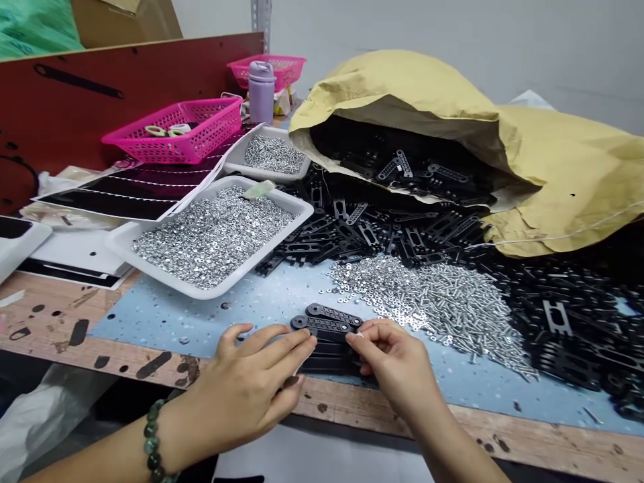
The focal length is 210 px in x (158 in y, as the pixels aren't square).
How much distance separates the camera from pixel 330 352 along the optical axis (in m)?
0.259

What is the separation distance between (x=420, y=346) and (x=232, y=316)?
218 mm

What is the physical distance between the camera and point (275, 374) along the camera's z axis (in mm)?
186

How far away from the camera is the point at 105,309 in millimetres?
233

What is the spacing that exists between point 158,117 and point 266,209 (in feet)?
1.206

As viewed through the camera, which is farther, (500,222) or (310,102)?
(500,222)

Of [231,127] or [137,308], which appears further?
[231,127]

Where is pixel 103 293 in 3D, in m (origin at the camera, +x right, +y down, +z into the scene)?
(-0.281, 0.090, 0.244)

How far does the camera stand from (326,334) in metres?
0.259

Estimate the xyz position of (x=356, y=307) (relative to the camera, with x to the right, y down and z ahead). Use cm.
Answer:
(4.8, 12.7, 31.3)

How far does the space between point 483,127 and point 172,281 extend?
56.2cm

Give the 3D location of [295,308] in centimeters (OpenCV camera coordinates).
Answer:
(-3.8, 12.3, 29.1)

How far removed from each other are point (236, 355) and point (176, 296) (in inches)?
5.53

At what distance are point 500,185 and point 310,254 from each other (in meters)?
0.432

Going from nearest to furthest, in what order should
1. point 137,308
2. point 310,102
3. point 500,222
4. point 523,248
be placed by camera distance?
point 137,308, point 310,102, point 523,248, point 500,222

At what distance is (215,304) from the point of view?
0.267 m

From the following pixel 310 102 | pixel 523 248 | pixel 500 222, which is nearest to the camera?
pixel 310 102

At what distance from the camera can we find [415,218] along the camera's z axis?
42.7 centimetres

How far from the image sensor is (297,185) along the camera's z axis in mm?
389

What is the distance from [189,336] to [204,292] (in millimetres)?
82

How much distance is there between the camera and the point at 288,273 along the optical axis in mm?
326

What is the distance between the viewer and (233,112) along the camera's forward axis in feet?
1.410

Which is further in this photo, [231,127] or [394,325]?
[231,127]
